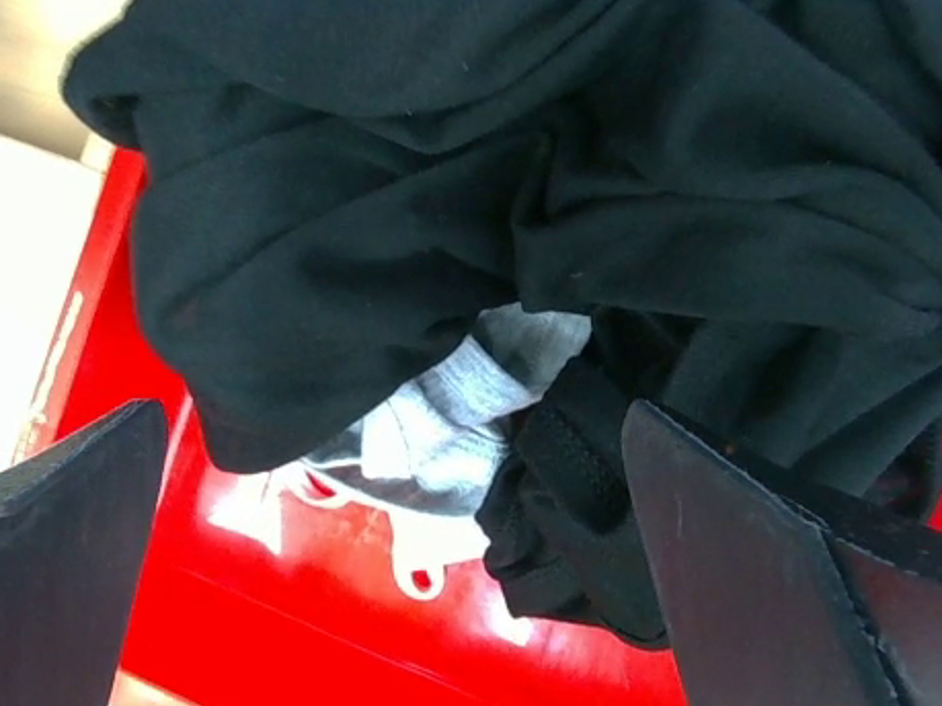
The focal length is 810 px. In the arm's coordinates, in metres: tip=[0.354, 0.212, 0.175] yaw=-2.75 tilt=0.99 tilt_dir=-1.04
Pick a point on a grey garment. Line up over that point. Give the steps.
Grey garment: pixel (427, 450)
Spot straight below the gripper: (451, 414)
Error right in the image: about -0.008 m
Error up in the image: about -0.010 m
Image right, in the arm's axes = (cos(yaw), sin(yaw)) = (cos(-2.75), sin(-2.75)) = (-0.924, -0.382)
Image up, in the arm's axes = (-sin(yaw), cos(yaw)) = (0.382, -0.924)
Move = error right * image right + error up * image up = -0.008 * (-0.924, -0.382) + (-0.010) * (0.382, -0.924) = (0.004, 0.012) m
Target = tip + move = (0.354, 0.212) + (0.004, 0.012) = (0.358, 0.224) m
Distance to move = sqrt(0.004^2 + 0.012^2) = 0.013 m
Lined up to begin with (within 0.02 m)? 0.013 < 0.02, so yes
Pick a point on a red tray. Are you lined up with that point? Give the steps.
Red tray: pixel (278, 624)
Spot straight below the gripper: (451, 414)
Error right in the image: about -0.079 m
Error up in the image: about -0.080 m
Image right, in the arm's axes = (cos(yaw), sin(yaw)) = (cos(-2.75), sin(-2.75)) = (-0.924, -0.382)
Image up, in the arm's axes = (-sin(yaw), cos(yaw)) = (0.382, -0.924)
Move = error right * image right + error up * image up = -0.079 * (-0.924, -0.382) + (-0.080) * (0.382, -0.924) = (0.042, 0.104) m
Target = tip + move = (0.354, 0.212) + (0.042, 0.104) = (0.396, 0.316) m
Distance to move = sqrt(0.042^2 + 0.104^2) = 0.112 m
Lined up (within 0.02 m)? 0.112 >= 0.02, so no
